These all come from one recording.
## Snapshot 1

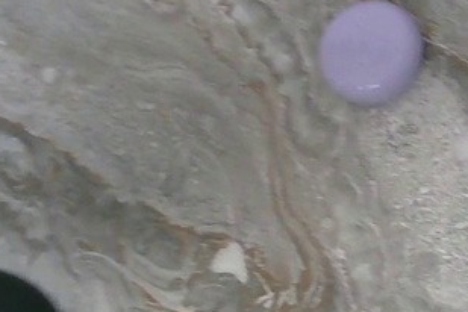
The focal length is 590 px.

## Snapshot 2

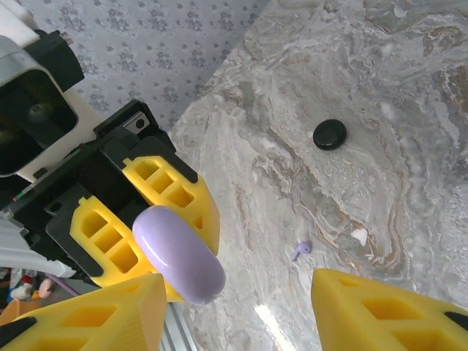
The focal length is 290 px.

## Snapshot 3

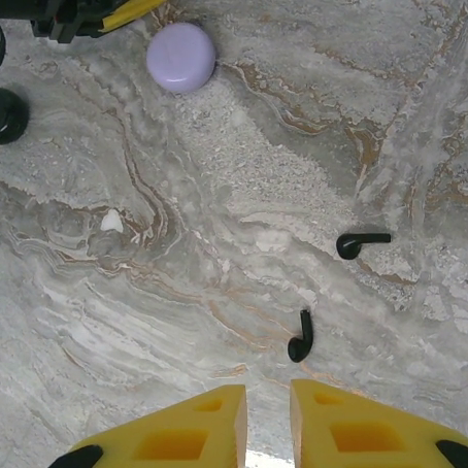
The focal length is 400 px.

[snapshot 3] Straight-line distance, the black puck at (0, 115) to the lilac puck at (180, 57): 17.7 centimetres.
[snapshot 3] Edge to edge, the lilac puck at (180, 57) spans 5.0 centimetres.
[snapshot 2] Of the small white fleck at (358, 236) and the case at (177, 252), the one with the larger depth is the small white fleck.
